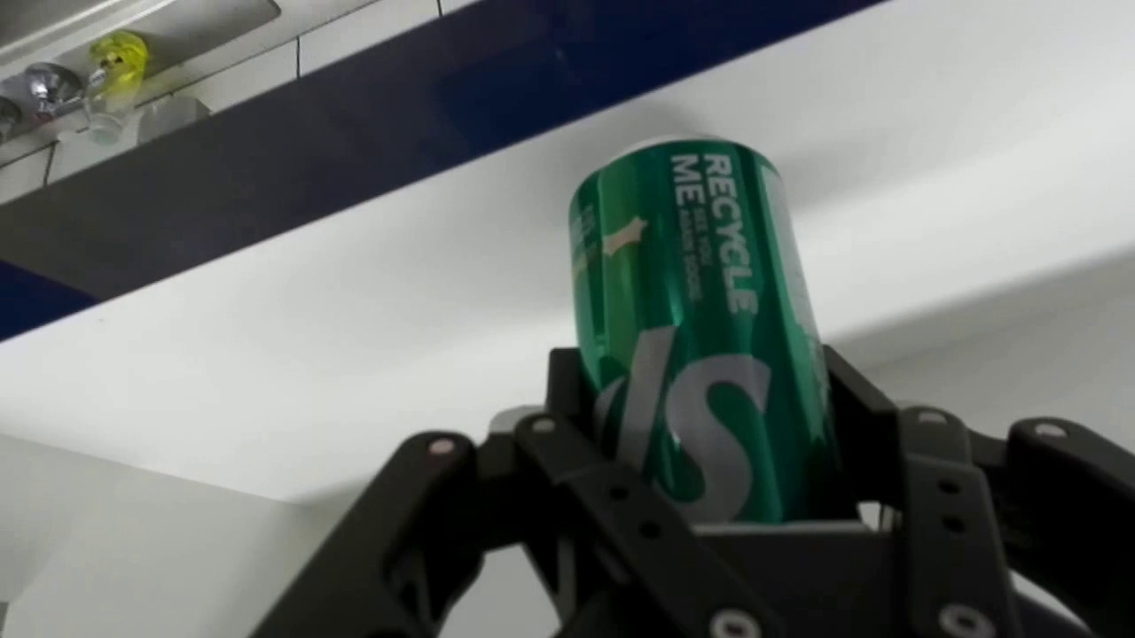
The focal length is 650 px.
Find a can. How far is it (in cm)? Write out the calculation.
Location: (692, 267)
Opposite edges: (584, 365), (812, 314)
Size in pixels = sqrt((812 - 584)**2 + (365 - 314)**2) = 234 px
Physical size ~ 5.2 cm
Distance = focal length * physical size / size in pixels = 650 * 5.2 / 234 = 14.4 cm
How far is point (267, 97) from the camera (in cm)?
24.8
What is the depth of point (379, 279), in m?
0.245
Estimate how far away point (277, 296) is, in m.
0.242
